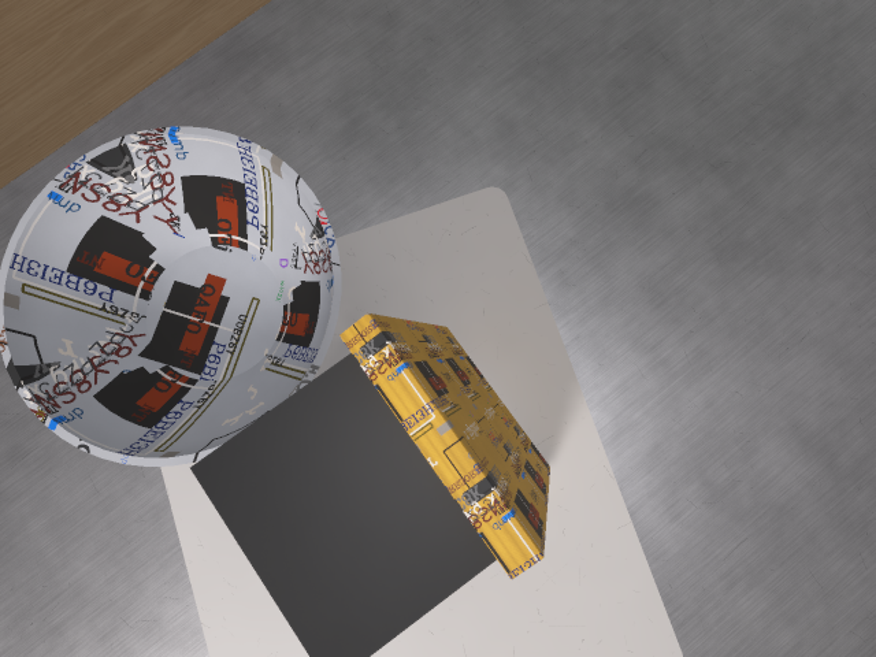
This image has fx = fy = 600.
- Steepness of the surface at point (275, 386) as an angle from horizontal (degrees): 54
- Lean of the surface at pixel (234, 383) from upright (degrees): 44
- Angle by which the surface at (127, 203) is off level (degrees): 55
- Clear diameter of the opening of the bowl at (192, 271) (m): 0.201
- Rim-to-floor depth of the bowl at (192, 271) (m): 0.074
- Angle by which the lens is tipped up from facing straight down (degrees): 9
